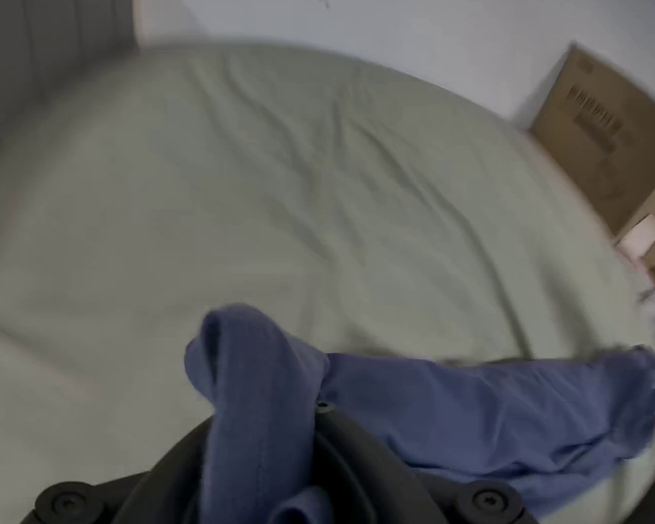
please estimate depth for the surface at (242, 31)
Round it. 0.68 m
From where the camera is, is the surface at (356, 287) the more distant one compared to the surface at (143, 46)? no
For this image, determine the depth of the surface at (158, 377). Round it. 0.16 m
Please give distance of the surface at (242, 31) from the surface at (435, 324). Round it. 0.96 m
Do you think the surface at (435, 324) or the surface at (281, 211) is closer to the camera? the surface at (435, 324)
